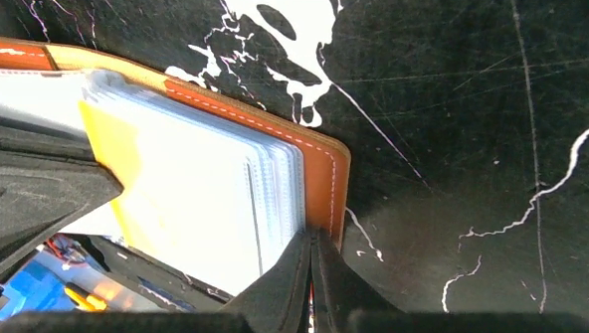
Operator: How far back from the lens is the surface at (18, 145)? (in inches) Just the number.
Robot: 5.9
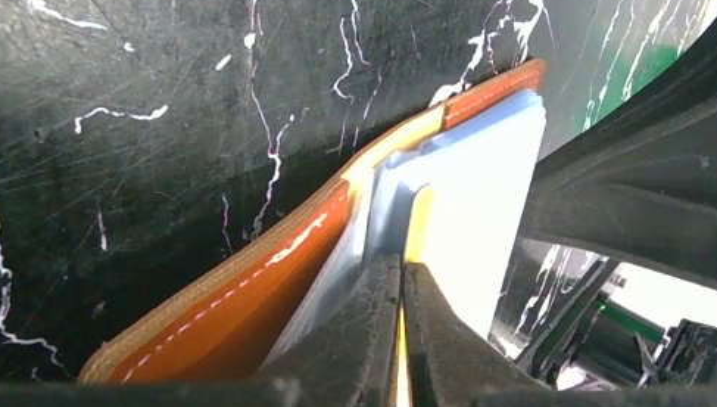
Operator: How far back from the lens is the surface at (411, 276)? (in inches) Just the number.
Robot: 5.1
